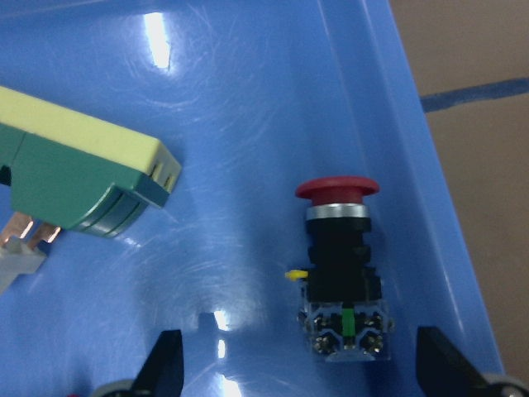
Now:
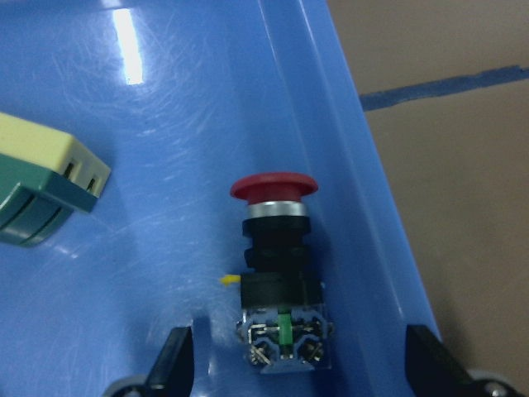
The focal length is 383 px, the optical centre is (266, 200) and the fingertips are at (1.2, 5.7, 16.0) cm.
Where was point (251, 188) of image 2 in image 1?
[316, 190]
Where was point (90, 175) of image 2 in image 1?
[167, 174]
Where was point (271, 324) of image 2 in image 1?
[335, 317]
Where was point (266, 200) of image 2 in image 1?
[330, 202]
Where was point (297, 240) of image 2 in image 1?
[360, 239]
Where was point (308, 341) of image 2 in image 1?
[369, 334]
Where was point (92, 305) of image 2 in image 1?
[166, 292]
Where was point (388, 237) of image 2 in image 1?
[446, 240]
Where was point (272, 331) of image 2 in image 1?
[336, 323]
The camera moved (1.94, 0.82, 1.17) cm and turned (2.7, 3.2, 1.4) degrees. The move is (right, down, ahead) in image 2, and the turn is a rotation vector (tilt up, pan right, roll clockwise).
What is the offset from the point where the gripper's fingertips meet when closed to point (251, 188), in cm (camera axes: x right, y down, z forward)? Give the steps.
Same point in image 1: (316, 190)
Lens distortion: small
Corrected for the turn = (316, 190) rotated by (-2.7, -3.2, -1.4) degrees = (294, 207)
Disparity in x = 294 − 251 = 43 px
Pixels from centre = 294 − 266 = 28 px
Depth = (focal length × move right − pixels from centre × move ahead) ÷ disparity = (383 × 1.94 − 28 × 1.17) ÷ 43 = (743.02 − 32.76) ÷ 43 = 710.26 ÷ 43 = 16.5 cm
Right of the camera = (x − centre x) × depth ÷ focal length = (251 − 266) × 16.5 ÷ 383 = -0.6 cm
Down from the camera = (y − centre y) × depth ÷ focal length = (188 − 200) × 16.5 ÷ 383 = -0.5 cm
From the fingertips = (right, down, depth) − fingertips = (-0.6, -0.5, 16.5) − (1.2, 5.7, 16.0) = (-1.8, -6.2, 0.5) cm
Between the fingers? no
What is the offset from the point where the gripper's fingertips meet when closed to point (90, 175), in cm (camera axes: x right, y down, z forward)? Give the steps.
Same point in image 1: (167, 174)
Lens distortion: small
Corrected for the turn = (167, 174) rotated by (-2.7, -3.2, -1.4) degrees = (144, 195)
Disparity in x = 144 − 90 = 54 px
Pixels from centre = 144 − 266 = -122 px
Depth = (focal length × move right − pixels from centre × move ahead) ÷ disparity = (383 × 1.94 − (-122) × 1.17) ÷ 54 = (743.02 − (-142.74)) ÷ 54 = 885.76 ÷ 54 = 16.4 cm
Right of the camera = (x − centre x) × depth ÷ focal length = (90 − 266) × 16.4 ÷ 383 = -7.5 cm
Down from the camera = (y − centre y) × depth ÷ focal length = (175 − 200) × 16.4 ÷ 383 = -1.1 cm
From the fingertips = (right, down, depth) − fingertips = (-7.5, -1.1, 16.4) − (1.2, 5.7, 16.0) = (-8.7, -6.8, 0.4) cm
Between the fingers? no
